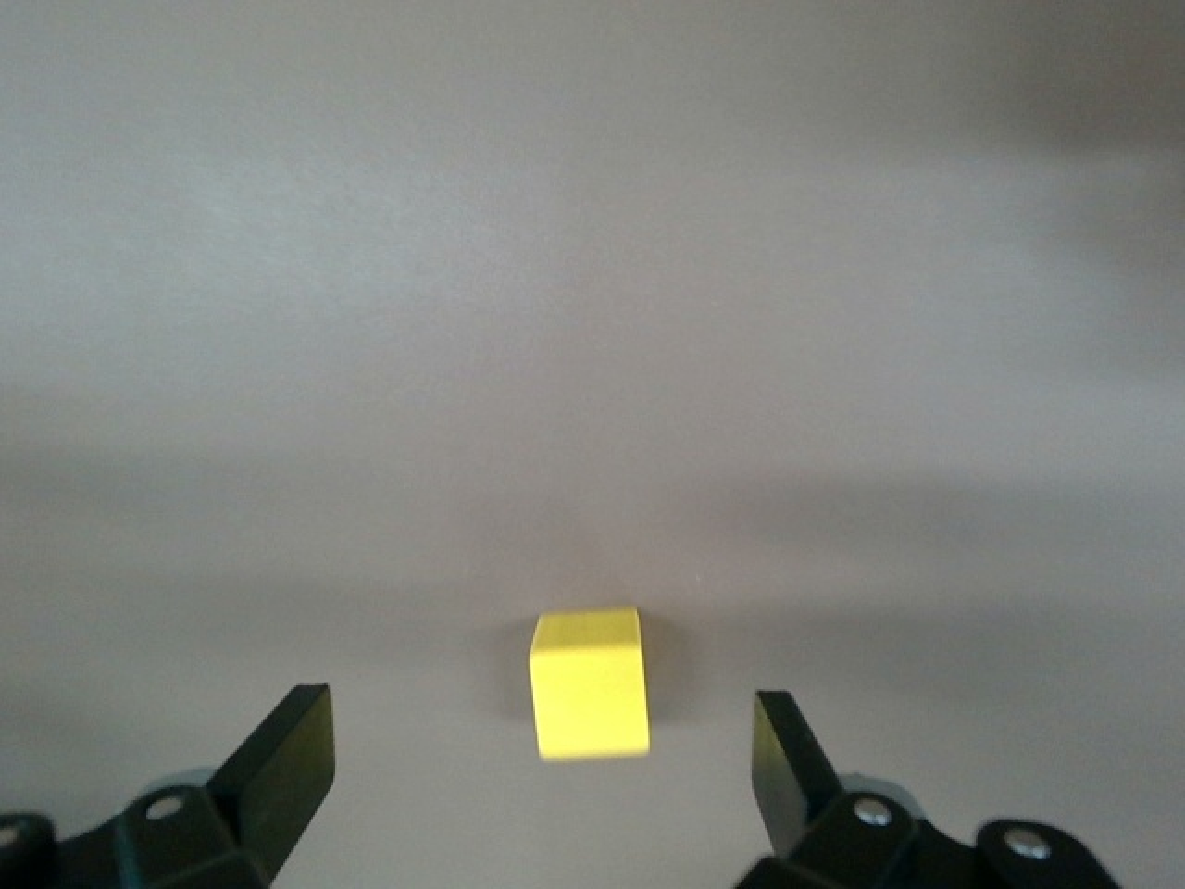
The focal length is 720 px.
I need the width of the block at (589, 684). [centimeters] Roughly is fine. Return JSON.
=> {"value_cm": 5}
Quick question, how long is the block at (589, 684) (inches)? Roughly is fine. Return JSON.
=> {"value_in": 3}
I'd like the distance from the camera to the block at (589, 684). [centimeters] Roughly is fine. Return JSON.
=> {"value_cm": 30}
